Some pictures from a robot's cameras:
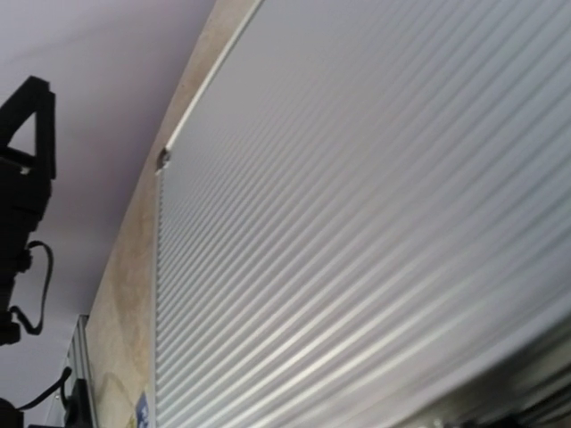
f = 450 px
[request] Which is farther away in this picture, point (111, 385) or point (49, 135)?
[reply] Comparing how far point (111, 385) and point (49, 135) are from the camera, the farther is point (111, 385).
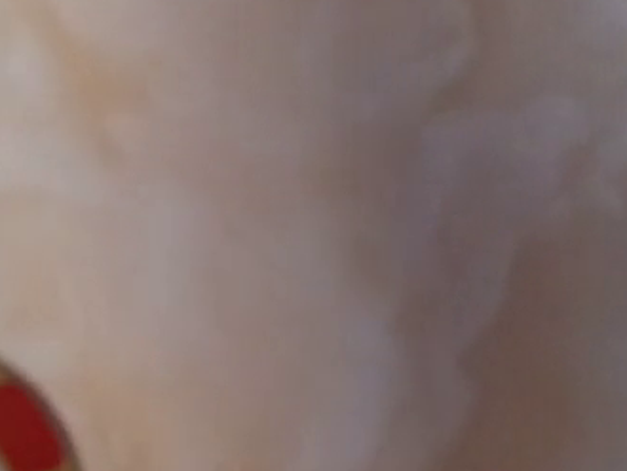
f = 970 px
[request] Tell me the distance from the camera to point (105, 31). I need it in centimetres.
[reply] The range from the camera to point (105, 31) is 10.1 centimetres.
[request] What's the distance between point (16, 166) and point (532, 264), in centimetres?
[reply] The distance separating point (16, 166) and point (532, 264) is roughly 6.5 centimetres.
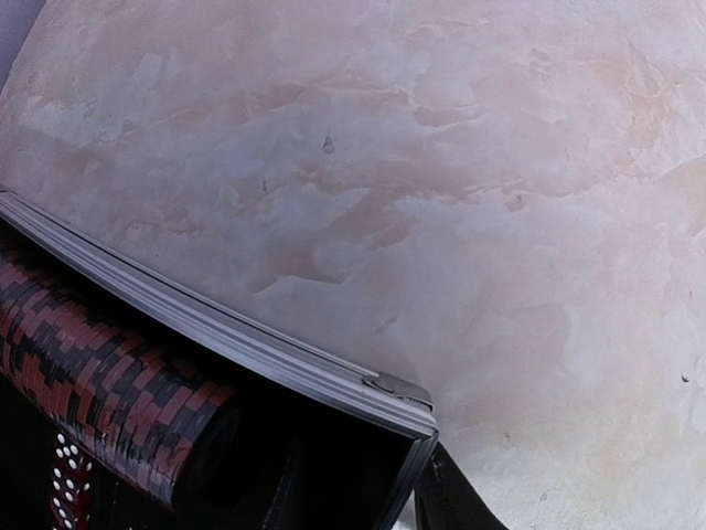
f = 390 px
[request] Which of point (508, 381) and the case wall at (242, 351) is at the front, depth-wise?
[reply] Comparing point (508, 381) and the case wall at (242, 351), the smaller distance from the camera belongs to the case wall at (242, 351).
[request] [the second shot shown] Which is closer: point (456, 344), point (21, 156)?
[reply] Looking at point (456, 344) and point (21, 156), what sits nearer the lens is point (21, 156).
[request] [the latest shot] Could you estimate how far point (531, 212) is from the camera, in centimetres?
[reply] Point (531, 212) is at a depth of 10.7 centimetres.
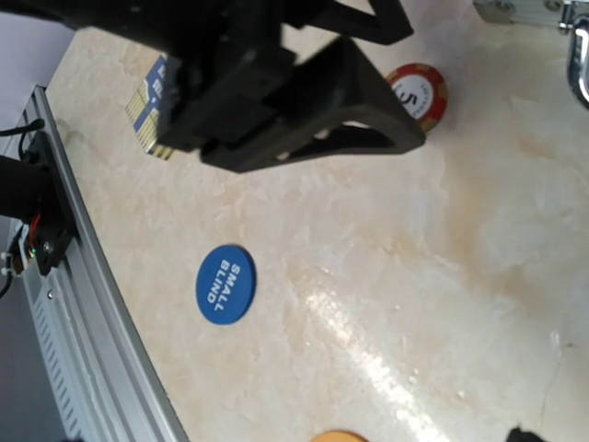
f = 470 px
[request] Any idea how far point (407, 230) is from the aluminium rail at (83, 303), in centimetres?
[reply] A straight line from point (407, 230) to the aluminium rail at (83, 303) would be 29.9 centimetres long.
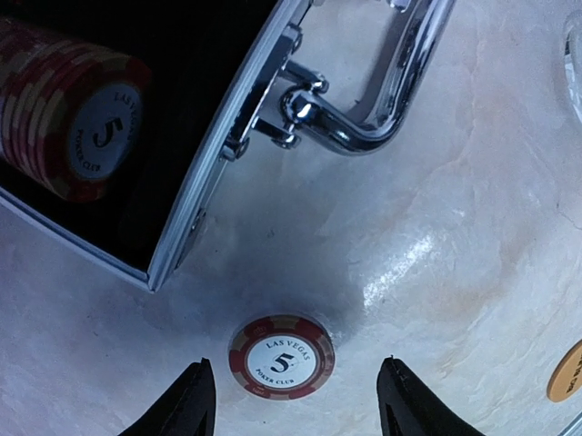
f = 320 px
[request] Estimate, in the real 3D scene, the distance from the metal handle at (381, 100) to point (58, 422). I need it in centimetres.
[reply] The distance separating the metal handle at (381, 100) and point (58, 422) is roughly 22.2 centimetres.
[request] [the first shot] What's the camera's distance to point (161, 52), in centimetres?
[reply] Measured from the camera, point (161, 52) is 52.3 centimetres away.
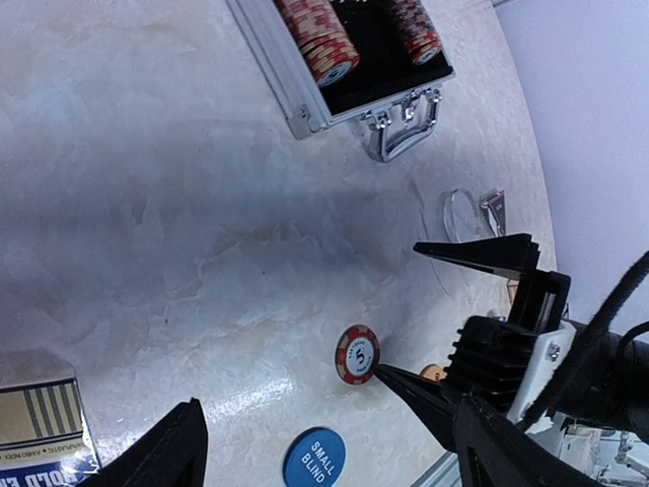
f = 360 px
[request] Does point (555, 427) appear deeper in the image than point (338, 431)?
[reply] Yes.
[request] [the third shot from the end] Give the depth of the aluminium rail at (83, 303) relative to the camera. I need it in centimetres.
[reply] The distance between the lens and the aluminium rail at (83, 303) is 38.7 centimetres.
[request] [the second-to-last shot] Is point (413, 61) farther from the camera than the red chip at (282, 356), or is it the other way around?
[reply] Of point (413, 61) and the red chip at (282, 356), the more distant from the viewpoint is the red chip at (282, 356).
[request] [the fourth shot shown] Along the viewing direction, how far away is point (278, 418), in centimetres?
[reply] The camera sees point (278, 418) at a depth of 23.8 centimetres.
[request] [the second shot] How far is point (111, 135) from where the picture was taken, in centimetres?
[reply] The camera depth at point (111, 135) is 10.2 centimetres.
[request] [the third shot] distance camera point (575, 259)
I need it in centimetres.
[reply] The range from the camera to point (575, 259) is 10.5 centimetres.
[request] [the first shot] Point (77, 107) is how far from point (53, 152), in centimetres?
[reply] A string stretched from point (53, 152) to point (77, 107) would measure 24.4 centimetres.
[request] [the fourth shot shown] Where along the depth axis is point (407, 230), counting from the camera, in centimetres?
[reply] The distance from the camera to point (407, 230) comes out to 21.4 centimetres.
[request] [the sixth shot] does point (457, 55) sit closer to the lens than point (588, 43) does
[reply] Yes.
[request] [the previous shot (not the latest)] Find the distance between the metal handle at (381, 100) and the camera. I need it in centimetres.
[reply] Along the camera's viewing axis, the metal handle at (381, 100) is 8.8 centimetres out.
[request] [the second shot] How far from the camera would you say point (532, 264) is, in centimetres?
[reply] The depth of point (532, 264) is 12.2 centimetres.
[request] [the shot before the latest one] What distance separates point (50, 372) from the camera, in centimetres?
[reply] Relative to the camera, point (50, 372) sits at a depth of 11.4 centimetres.
